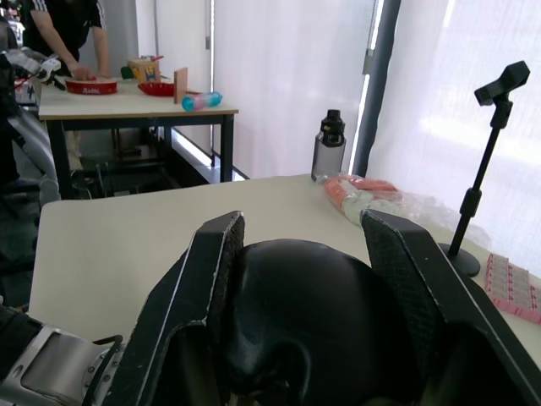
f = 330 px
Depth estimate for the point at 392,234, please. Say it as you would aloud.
eight centimetres
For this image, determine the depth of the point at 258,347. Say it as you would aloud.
six centimetres
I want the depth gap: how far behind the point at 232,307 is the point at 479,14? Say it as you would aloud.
seventy-two centimetres
